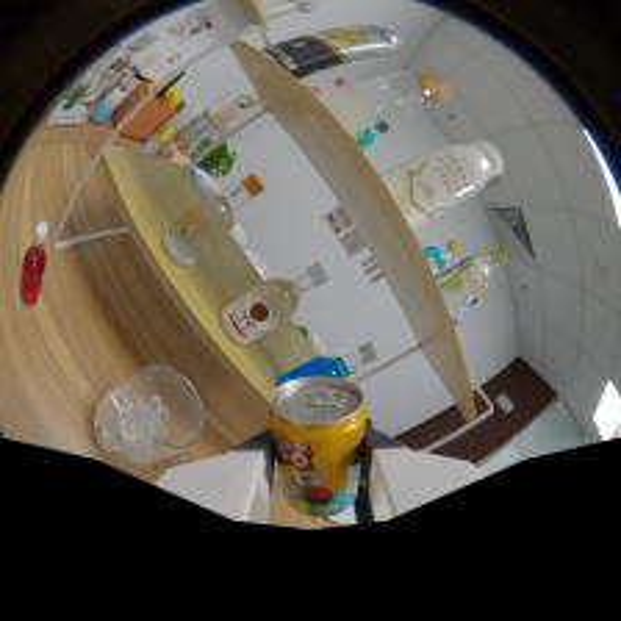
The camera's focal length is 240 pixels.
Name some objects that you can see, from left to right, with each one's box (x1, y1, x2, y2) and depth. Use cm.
clear glass with ice: [94, 363, 205, 466], 17.4 cm
green plant: [197, 144, 238, 177], 111.1 cm
clear glass bottle: [222, 263, 327, 344], 18.9 cm
clear glass bottle: [222, 175, 266, 213], 16.7 cm
blue object: [277, 355, 349, 385], 21.8 cm
clear glass bottle: [277, 349, 366, 385], 22.3 cm
blue object: [355, 128, 374, 150], 23.3 cm
white bottle: [385, 141, 505, 227], 14.8 cm
clear glass bottle: [424, 241, 460, 274], 27.1 cm
blue object: [424, 247, 446, 272], 27.2 cm
clear glass bottle: [435, 247, 507, 324], 17.7 cm

